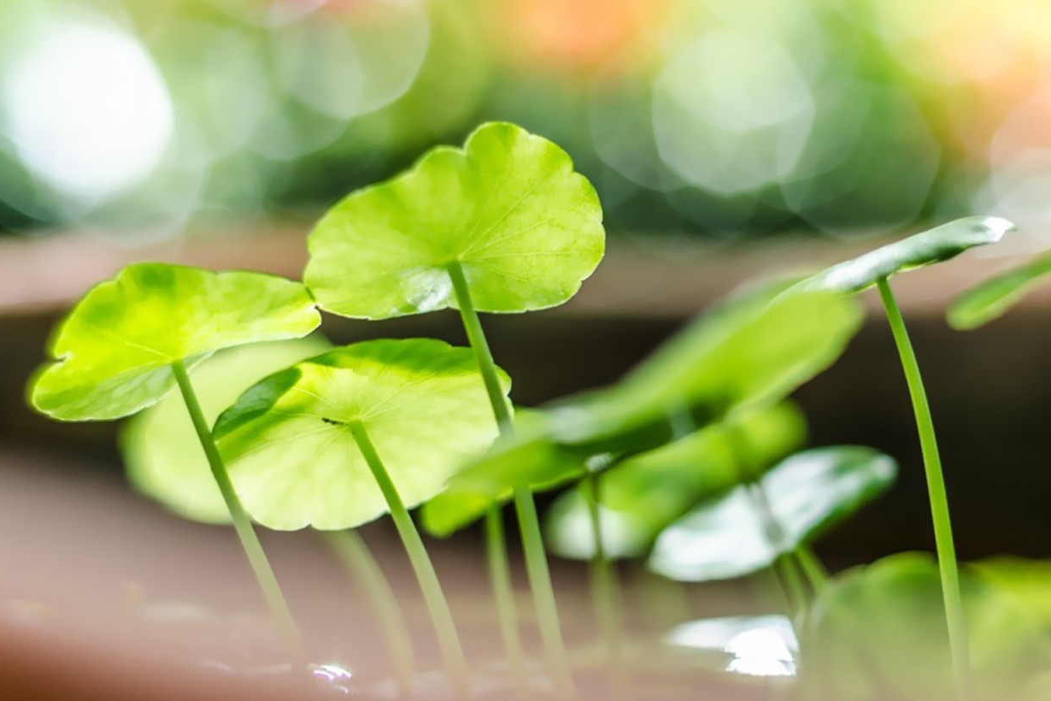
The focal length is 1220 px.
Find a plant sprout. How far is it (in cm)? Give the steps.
Position in the image: (473, 268)
Edge pixels: (448, 149), (568, 698)
Span in pixels = √((568 - 448)² + (698 - 149)²) = 562 px
Physical span ≈ 6.0 cm
Depth = focal length · physical span / span in pixels = 1220 · 6.0 / 562 = 13.0 cm
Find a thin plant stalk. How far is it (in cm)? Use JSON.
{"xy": [521, 503], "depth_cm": 14.5}
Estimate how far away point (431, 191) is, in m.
0.13
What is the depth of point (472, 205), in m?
0.13
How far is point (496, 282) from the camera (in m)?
0.14
